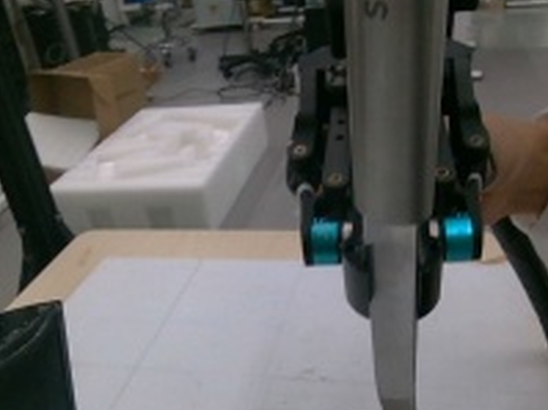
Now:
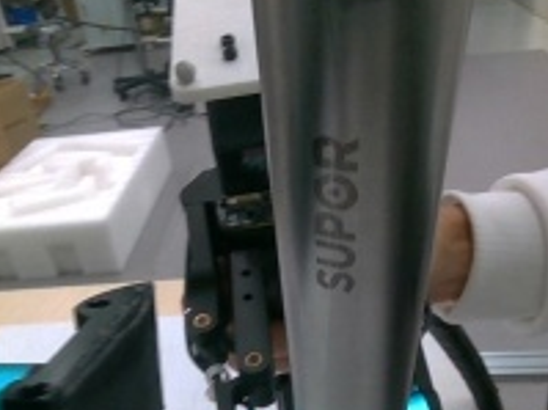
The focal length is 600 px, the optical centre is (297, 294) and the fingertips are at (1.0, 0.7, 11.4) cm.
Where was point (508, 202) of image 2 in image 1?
out of view
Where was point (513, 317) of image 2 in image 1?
out of view
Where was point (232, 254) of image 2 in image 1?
[332, 108]
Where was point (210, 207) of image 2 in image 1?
[321, 72]
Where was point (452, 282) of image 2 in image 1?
[538, 192]
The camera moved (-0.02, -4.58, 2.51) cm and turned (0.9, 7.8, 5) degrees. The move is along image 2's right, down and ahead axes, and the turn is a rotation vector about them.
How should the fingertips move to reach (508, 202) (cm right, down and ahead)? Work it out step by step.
In image 1: out of view, so can't triangulate
Estimated depth ≈ 28.4 cm
Right of the camera = (x - centre x) · depth / focal length = (508 - 297) · 28.4 / 600 = 10.0 cm
Down from the camera = (y - centre y) · depth / focal length = (202 - 294) · 28.4 / 600 = -4.4 cm
Offset = (right, down, depth) - fingertips = (10.0, -4.4, 28.4) - (1.0, 0.7, 11.4) = (9.0, -5.1, 17.0) cm
Would closing now pinch that exact spot? no
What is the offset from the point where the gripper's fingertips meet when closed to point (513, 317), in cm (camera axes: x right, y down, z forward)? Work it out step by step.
In image 1: out of view, so can't triangulate
Estimated depth ≈ 29.8 cm
Right of the camera = (x - centre x) · depth / focal length = (513 - 297) · 29.8 / 600 = 10.7 cm
Down from the camera = (y - centre y) · depth / focal length = (317 - 294) · 29.8 / 600 = 1.1 cm
Offset = (right, down, depth) - fingertips = (10.7, 1.1, 29.8) - (1.0, 0.7, 11.4) = (9.7, 0.4, 18.4) cm
Would closing now pinch that exact spot? no
